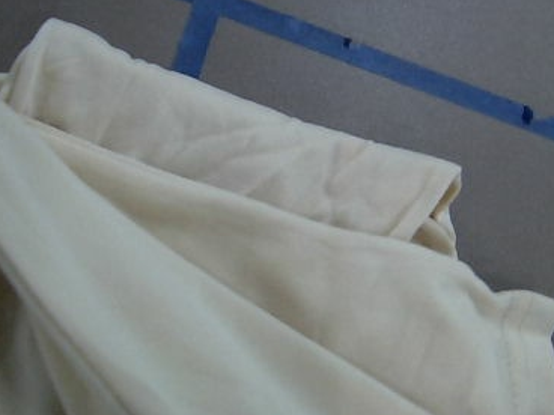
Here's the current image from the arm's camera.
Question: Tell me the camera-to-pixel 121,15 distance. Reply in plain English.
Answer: 23.2 centimeters, roughly.

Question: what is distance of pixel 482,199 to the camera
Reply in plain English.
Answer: Roughly 25.3 centimeters.

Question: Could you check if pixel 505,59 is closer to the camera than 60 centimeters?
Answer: yep

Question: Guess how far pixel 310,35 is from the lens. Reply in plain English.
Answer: Maybe 25.0 centimeters.

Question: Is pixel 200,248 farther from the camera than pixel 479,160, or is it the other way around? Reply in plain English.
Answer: Pixel 479,160 is deeper.

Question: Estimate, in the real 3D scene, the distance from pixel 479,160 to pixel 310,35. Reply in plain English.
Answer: Around 7.7 centimeters, point to point.

